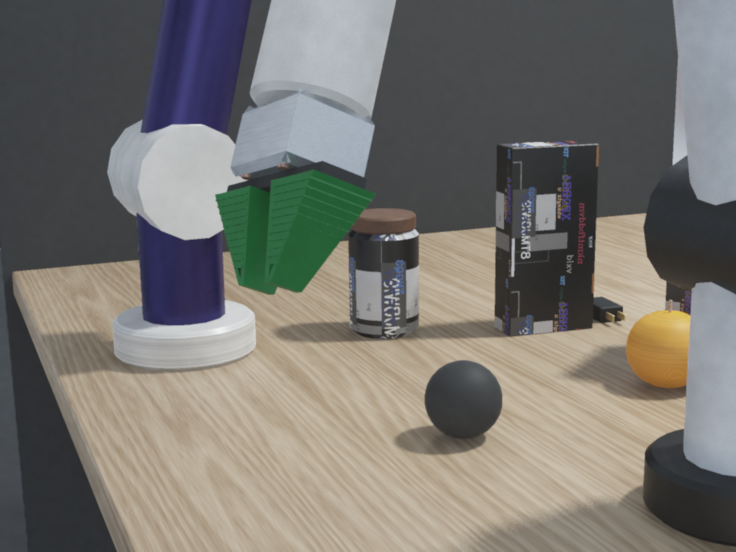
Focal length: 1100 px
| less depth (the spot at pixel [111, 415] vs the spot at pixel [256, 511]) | The spot at pixel [256, 511] |
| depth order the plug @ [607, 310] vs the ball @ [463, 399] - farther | The plug |
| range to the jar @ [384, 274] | 40.5 inches |
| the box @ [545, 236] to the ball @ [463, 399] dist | 12.4 inches |
